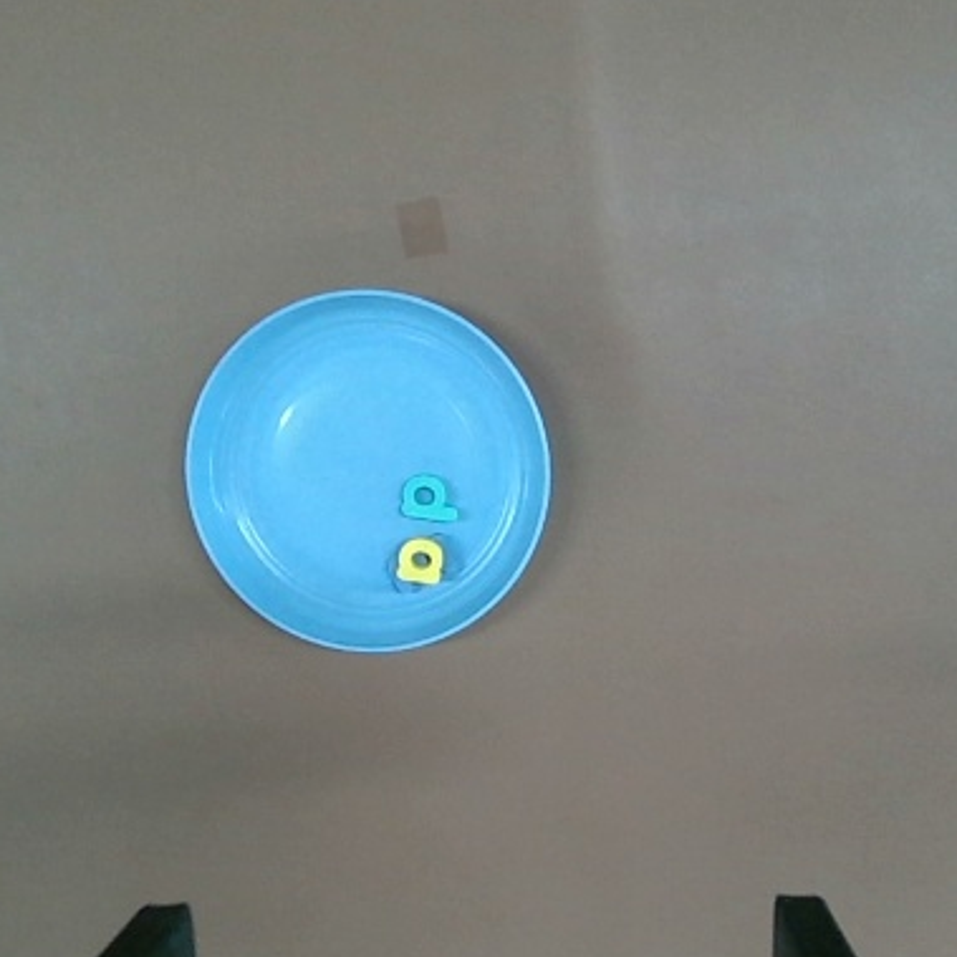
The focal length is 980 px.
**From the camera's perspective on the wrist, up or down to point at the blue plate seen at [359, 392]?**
up

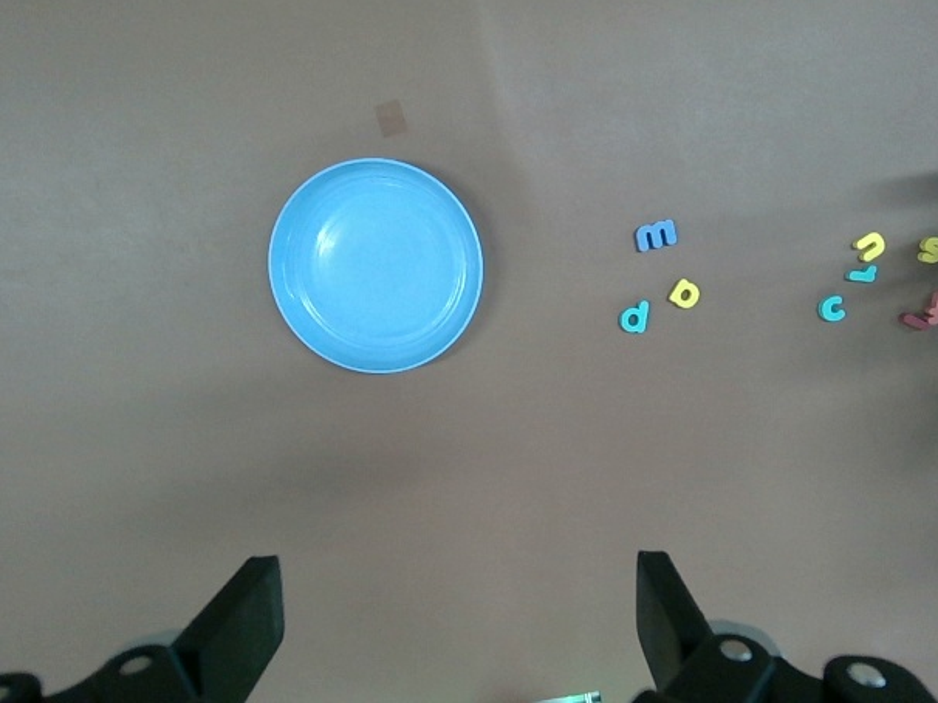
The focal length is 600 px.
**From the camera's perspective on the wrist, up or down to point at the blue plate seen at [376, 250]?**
up

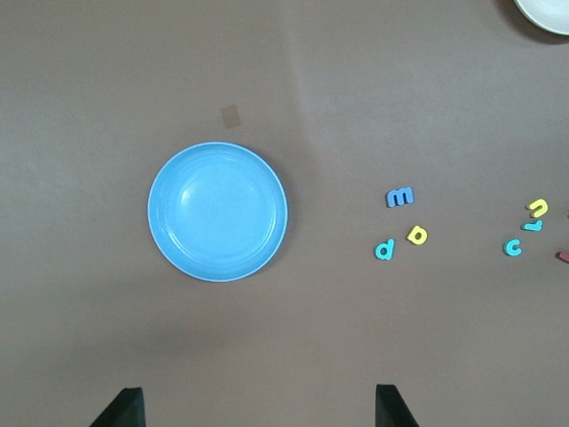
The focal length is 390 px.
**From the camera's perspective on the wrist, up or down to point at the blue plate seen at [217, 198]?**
up

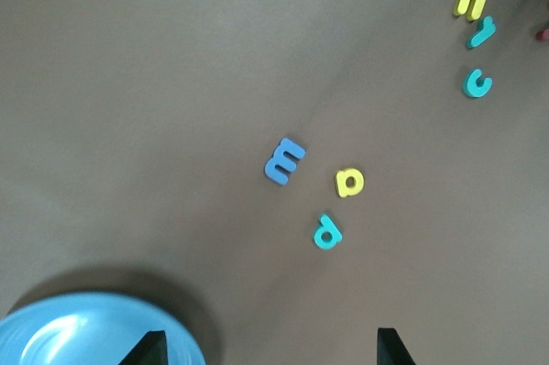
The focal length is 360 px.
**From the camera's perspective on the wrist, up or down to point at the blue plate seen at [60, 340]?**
down

